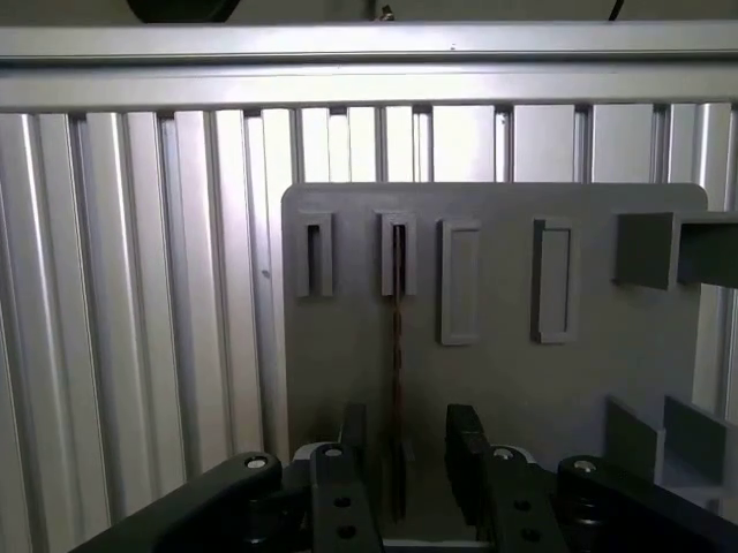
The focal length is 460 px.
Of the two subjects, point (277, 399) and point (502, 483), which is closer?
point (502, 483)

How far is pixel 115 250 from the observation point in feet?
0.703

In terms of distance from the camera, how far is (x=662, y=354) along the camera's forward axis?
0.748ft

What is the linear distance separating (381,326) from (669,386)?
0.152 meters

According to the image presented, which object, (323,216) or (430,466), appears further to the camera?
(430,466)

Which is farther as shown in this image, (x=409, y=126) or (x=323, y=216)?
(x=409, y=126)

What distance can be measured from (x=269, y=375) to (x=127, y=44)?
0.542ft

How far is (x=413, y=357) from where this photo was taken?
0.220 metres

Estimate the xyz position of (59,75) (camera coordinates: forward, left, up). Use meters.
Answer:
(0.204, 0.140, 0.093)

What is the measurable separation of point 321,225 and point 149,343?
4.15 inches

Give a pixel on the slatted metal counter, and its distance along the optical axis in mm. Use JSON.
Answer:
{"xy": [140, 300], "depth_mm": 218}

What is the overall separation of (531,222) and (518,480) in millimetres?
144

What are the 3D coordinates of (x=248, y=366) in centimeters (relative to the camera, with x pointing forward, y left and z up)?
(22.4, 6.0, -4.2)

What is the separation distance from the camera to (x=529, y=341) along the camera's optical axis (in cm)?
22.2

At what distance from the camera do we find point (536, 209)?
21.4 centimetres

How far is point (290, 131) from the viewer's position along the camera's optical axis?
0.212 m

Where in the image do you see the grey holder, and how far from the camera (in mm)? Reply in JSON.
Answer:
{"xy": [496, 381], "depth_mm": 223}

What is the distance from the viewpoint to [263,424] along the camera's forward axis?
0.230m

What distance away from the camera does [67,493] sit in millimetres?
226
